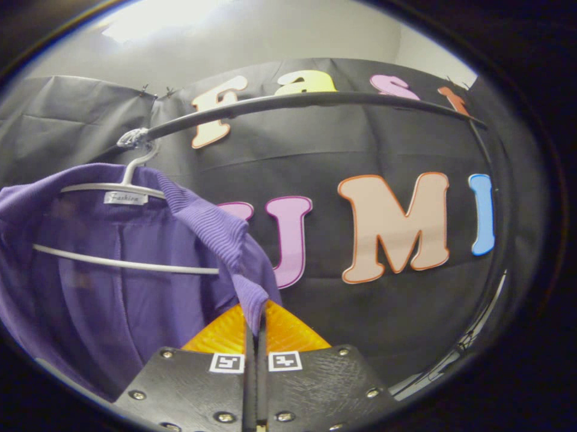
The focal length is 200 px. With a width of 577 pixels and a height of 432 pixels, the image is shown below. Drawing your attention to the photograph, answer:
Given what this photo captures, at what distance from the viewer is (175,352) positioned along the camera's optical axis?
5.2cm

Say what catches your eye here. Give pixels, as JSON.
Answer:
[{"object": "white hanger", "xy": [127, 187]}]

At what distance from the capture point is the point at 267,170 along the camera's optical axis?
1.683ft

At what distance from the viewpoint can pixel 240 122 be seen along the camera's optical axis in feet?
1.810

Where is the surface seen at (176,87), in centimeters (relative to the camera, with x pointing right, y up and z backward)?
(-55.1, 80.5, -67.8)

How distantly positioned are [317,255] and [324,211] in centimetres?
12.5

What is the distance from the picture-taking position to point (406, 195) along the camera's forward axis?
0.434 meters

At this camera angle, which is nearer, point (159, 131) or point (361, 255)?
point (159, 131)

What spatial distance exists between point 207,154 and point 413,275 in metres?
0.744

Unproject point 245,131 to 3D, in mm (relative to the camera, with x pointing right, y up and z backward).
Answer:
(-124, 306, -543)

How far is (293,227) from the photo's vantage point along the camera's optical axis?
0.481 metres

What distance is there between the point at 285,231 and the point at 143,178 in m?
0.364

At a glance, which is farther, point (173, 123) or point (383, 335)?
point (383, 335)

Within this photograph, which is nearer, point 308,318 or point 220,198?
point 308,318

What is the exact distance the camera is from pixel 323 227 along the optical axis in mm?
467

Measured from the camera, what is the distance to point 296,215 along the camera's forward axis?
1.577ft

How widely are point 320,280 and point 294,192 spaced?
26.1 cm

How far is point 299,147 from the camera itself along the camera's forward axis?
501 mm
